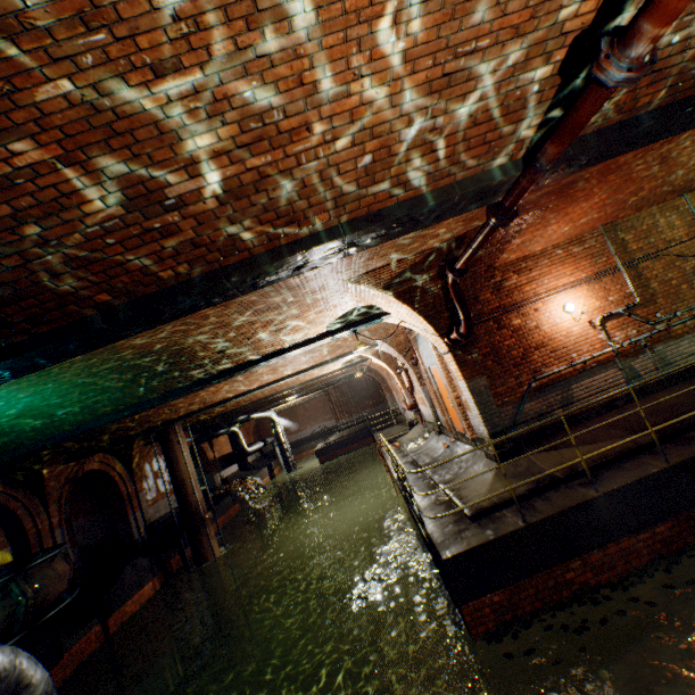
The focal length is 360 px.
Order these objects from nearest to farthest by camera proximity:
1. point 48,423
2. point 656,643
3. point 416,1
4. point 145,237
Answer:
point 416,1 < point 145,237 < point 656,643 < point 48,423

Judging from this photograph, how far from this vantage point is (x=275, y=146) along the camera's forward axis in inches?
104

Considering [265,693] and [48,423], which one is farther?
[265,693]

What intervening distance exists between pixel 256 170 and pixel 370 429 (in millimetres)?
28875

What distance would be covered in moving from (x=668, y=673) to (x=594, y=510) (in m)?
2.47

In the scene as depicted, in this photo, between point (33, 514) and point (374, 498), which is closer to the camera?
point (33, 514)

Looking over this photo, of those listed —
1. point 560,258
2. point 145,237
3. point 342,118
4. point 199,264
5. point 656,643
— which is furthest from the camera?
point 560,258

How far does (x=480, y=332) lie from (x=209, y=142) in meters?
7.26

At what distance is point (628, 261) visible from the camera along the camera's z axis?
28.1 feet

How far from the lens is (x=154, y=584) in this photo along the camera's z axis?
13723 mm

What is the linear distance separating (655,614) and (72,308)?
871cm

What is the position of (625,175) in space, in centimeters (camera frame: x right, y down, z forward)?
(516, -319, 666)

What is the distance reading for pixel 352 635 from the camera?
1371 cm

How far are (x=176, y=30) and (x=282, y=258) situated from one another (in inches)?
76.8

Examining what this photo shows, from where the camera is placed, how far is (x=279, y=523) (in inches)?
1154

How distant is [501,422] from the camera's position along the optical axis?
7940 millimetres

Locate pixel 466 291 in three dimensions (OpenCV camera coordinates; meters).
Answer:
(2.56, -1.20, 7.75)

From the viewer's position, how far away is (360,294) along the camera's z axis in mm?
7361

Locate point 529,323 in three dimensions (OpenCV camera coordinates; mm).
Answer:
(4236, -560, 8405)

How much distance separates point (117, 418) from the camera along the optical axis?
27.7ft

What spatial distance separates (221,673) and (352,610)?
17.2ft

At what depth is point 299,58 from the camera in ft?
7.05

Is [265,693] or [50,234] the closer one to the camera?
[50,234]
